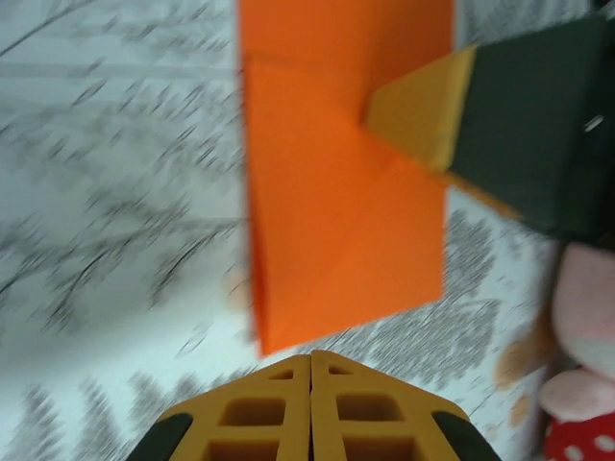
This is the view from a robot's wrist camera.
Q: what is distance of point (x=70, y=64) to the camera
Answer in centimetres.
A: 9.4 centimetres
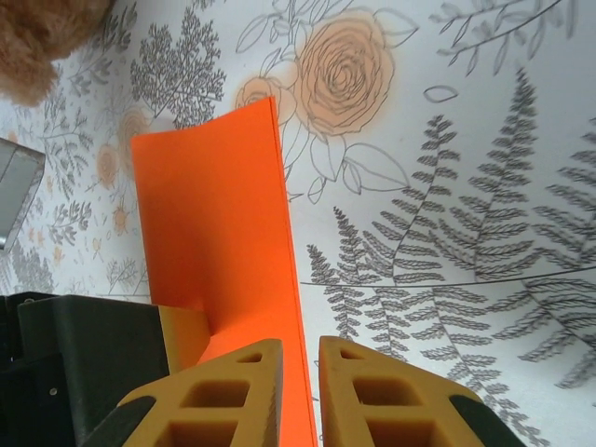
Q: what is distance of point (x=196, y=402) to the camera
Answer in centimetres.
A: 7.0 centimetres
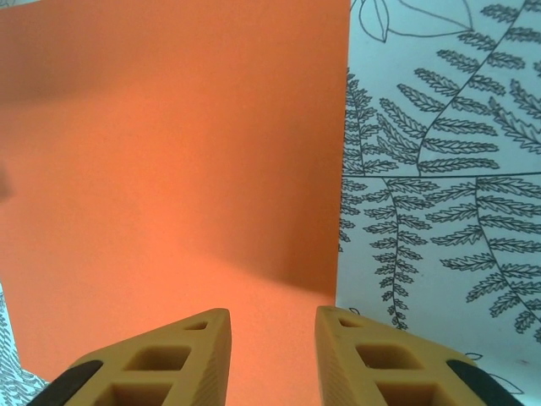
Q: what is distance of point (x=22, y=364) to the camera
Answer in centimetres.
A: 20.7 centimetres
